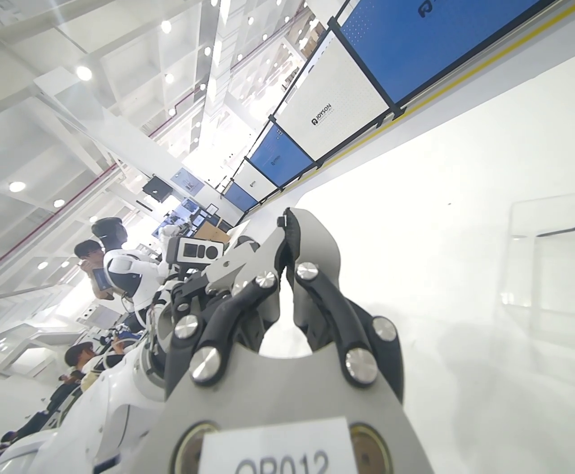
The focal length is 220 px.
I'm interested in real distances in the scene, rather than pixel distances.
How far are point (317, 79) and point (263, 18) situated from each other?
191.92 inches

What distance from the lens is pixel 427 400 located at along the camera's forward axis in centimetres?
16.1

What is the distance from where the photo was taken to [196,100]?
5497 millimetres

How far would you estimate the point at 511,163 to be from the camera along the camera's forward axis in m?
0.234

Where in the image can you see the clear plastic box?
(539, 270)

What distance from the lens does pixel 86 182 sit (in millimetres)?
4554

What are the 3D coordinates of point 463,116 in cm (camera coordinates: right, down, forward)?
(29.5, -19.0, 34.8)

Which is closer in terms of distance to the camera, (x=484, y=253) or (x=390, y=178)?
(x=484, y=253)

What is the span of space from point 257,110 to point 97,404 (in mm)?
6842

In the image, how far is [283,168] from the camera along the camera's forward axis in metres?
3.434

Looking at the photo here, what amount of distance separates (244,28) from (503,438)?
710.7cm

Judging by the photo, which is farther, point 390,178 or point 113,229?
point 113,229

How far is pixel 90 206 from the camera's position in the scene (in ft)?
15.788

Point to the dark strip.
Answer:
(554, 233)

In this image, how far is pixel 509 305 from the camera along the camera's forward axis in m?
0.161

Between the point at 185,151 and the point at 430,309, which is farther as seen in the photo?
the point at 185,151

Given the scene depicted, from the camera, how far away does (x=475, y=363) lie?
0.154 m

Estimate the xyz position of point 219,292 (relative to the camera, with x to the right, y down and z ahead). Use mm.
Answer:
(-60, 56, 171)

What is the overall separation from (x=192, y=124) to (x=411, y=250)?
6930 mm
